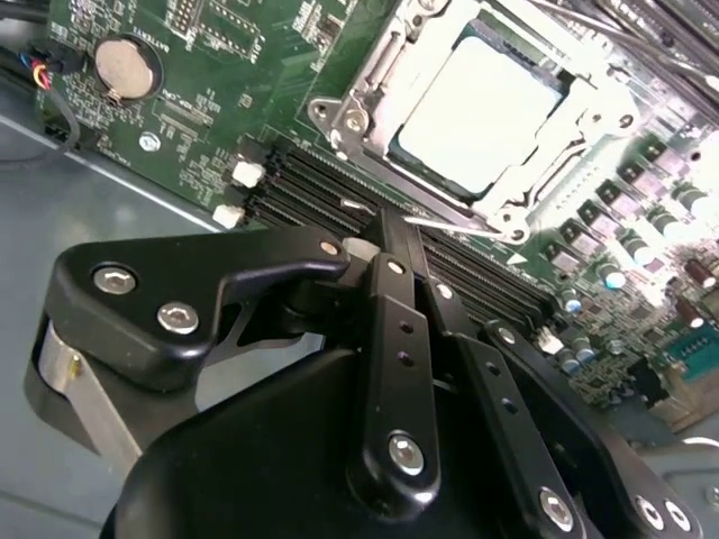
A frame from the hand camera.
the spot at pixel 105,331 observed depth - 6.7 centimetres.
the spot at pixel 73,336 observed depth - 6.9 centimetres.
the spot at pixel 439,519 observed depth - 6.3 centimetres.
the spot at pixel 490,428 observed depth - 7.6 centimetres.
